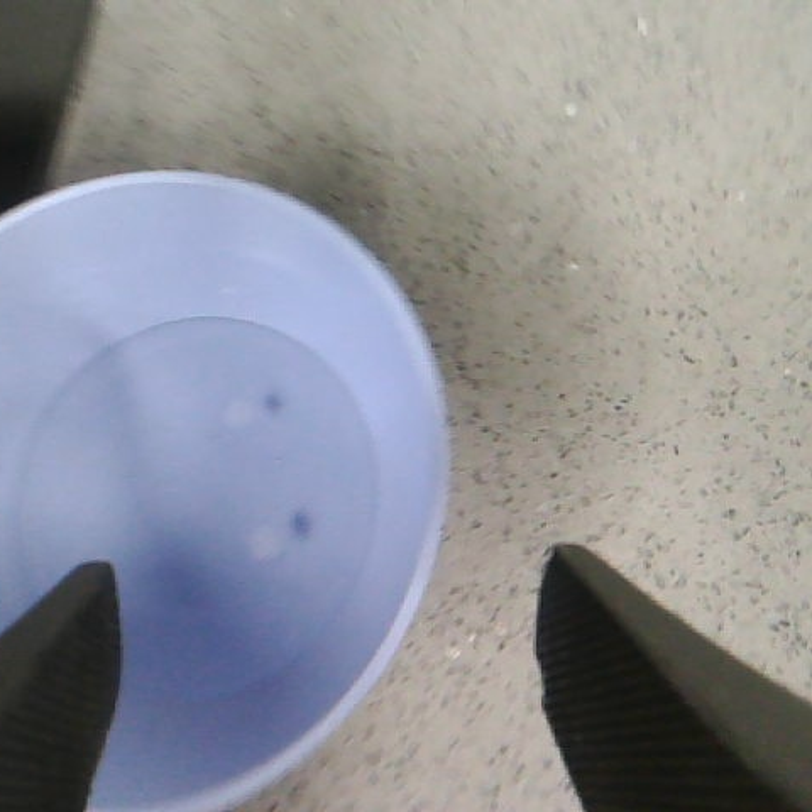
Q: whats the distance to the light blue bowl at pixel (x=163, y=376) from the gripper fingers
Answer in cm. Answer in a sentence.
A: Measured at the fingertips, my distance to the light blue bowl at pixel (x=163, y=376) is 14.7 centimeters.
